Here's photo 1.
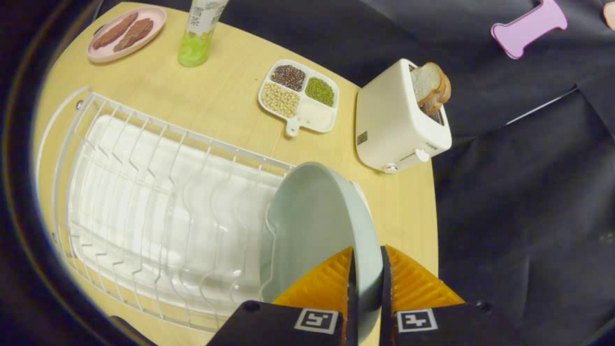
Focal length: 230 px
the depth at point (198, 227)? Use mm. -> about 291 millimetres
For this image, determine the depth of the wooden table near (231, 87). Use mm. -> about 409 millimetres
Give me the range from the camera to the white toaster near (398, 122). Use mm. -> about 364 millimetres
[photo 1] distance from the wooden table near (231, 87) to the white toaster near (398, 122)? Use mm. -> about 341 millimetres
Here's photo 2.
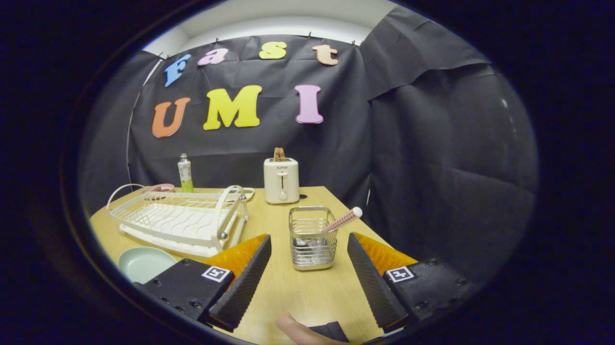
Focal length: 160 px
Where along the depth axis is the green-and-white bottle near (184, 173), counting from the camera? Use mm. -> about 505 millimetres
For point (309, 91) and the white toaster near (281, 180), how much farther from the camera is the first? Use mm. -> about 274 millimetres
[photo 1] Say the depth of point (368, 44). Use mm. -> about 489 millimetres
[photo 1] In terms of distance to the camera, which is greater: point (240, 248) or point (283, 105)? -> point (283, 105)
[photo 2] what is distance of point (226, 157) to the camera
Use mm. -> about 764 millimetres
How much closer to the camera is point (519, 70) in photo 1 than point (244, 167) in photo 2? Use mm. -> 413 millimetres
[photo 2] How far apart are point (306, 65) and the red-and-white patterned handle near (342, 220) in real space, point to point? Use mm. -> about 1064 millimetres
